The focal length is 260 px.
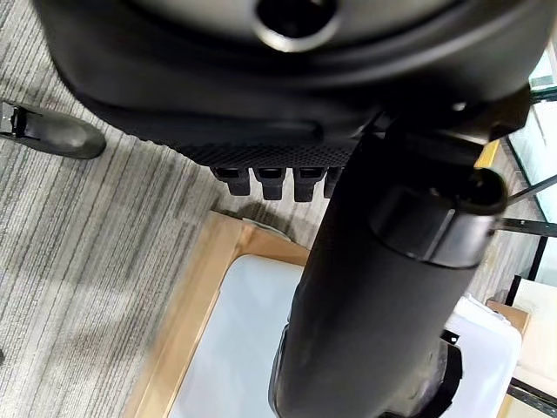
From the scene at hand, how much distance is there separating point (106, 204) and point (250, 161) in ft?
1.553

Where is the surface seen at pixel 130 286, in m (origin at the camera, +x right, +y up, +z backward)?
(-0.300, -0.124, -0.498)

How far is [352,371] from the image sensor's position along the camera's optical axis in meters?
0.076

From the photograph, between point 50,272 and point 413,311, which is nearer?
point 413,311

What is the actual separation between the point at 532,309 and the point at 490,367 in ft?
4.996

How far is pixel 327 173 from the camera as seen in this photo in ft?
0.507

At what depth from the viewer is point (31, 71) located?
382mm

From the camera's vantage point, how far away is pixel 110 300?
48.4cm

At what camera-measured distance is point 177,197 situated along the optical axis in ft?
1.681

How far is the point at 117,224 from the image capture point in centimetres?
47.2

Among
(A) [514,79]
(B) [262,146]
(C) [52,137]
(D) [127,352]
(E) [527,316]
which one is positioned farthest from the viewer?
(E) [527,316]

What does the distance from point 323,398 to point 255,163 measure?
8.3cm

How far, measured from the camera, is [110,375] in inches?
19.83

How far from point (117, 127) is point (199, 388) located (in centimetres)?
41.6

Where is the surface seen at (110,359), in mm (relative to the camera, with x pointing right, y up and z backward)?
(-340, -261, -498)

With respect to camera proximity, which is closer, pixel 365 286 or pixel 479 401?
pixel 365 286

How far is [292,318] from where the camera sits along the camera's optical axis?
3.34 inches

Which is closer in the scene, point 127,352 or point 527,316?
point 127,352

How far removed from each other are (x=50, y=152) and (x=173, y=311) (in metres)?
0.337

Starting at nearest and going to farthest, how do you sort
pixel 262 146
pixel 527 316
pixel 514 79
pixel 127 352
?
pixel 514 79, pixel 262 146, pixel 127 352, pixel 527 316

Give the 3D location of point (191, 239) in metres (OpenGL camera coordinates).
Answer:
(-0.204, -0.039, -0.540)

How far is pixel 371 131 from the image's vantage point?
0.197 feet

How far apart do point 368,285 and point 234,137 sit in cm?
4.8
